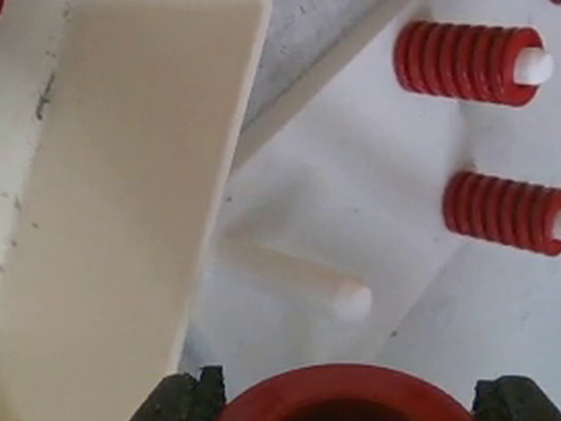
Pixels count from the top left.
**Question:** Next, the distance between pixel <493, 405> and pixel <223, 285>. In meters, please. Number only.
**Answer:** 0.201

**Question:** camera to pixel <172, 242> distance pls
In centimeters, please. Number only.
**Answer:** 19.3

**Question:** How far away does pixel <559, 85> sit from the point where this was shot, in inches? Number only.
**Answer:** 17.9

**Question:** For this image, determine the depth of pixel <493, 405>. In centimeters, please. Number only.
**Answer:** 8.2

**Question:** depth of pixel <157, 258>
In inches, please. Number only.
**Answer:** 7.7

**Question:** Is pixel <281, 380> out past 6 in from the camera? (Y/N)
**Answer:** N

